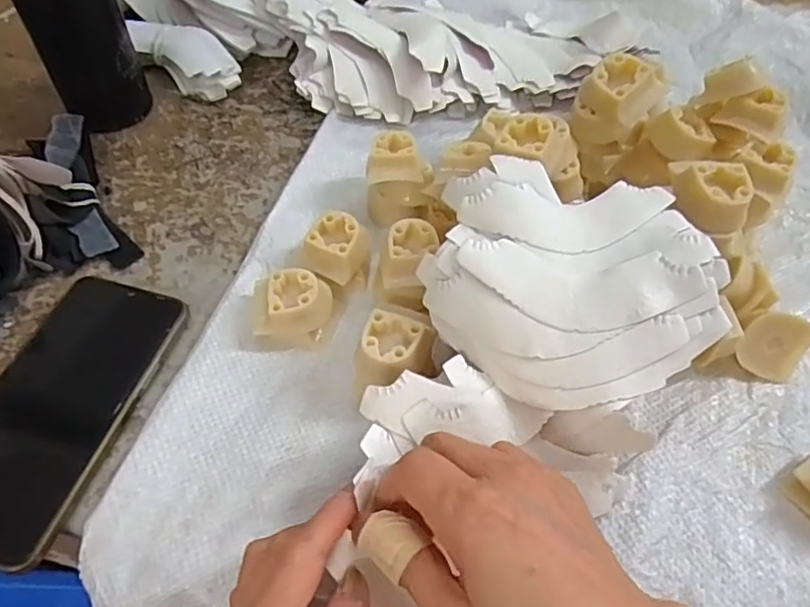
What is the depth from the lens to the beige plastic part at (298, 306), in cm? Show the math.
Edge pixels: (254, 306), (333, 306)
Real span across the line of sight ≈ 4.7 cm
Span in pixels = 333 − 254 = 79 px
Focal length ≈ 610 px
Distance from the camera = focal length × real span ÷ span in pixels = 610 × 4.7 ÷ 79 = 36.3 cm
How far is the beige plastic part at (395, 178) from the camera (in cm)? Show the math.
Edge pixels: (389, 130), (389, 225)
Real span across the line of sight ≈ 6.6 cm
Span in pixels = 225 − 130 = 95 px
Distance from the camera = focal length × real span ÷ span in pixels = 610 × 6.6 ÷ 95 = 42.4 cm
